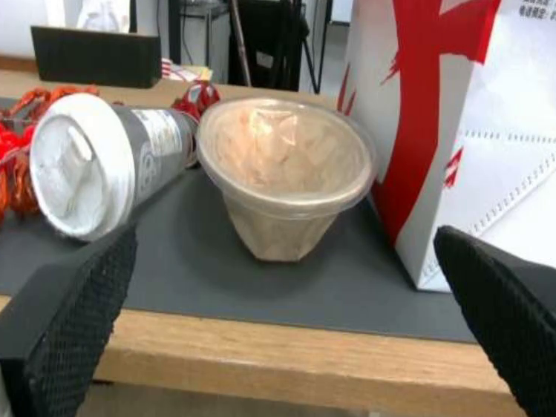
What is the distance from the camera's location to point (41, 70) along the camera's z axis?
0.701 m

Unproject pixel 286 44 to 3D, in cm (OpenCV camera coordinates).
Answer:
(4.2, -73.1, 218.3)

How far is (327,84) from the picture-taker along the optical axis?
9.264 feet

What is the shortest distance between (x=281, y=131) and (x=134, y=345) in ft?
0.779

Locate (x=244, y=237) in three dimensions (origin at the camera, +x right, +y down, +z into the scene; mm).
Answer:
(-28, 18, 291)

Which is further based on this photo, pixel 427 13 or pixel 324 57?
pixel 324 57

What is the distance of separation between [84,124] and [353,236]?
0.802 feet

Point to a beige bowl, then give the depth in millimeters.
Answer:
[286,171], 378 millimeters

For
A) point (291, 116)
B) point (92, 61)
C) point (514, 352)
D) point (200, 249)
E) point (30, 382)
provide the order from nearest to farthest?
point (30, 382)
point (514, 352)
point (200, 249)
point (291, 116)
point (92, 61)

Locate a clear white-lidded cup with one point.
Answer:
(97, 161)

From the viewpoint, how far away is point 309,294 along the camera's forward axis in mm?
279

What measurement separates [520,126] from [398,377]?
0.149 meters

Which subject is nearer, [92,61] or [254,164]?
[254,164]

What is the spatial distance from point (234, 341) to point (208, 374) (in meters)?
0.023

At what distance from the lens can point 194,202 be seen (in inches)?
14.53

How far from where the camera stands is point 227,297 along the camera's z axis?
26.6 cm

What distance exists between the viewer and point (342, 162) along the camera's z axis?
32.5cm

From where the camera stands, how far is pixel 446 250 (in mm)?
118

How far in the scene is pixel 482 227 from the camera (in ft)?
0.898
